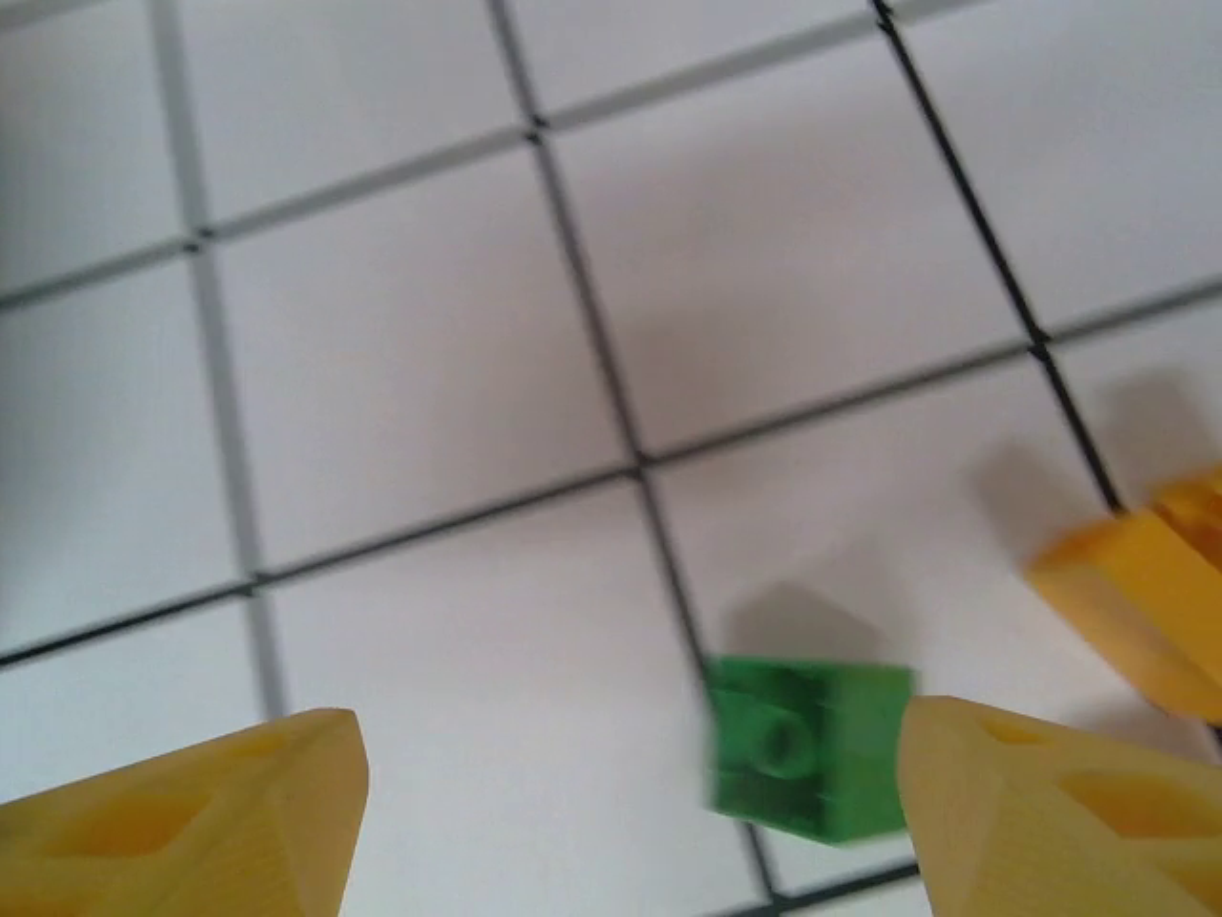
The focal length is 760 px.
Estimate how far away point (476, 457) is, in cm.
18.7
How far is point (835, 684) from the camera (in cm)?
13.7
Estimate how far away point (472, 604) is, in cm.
17.9
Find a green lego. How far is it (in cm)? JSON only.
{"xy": [806, 751], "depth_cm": 14.2}
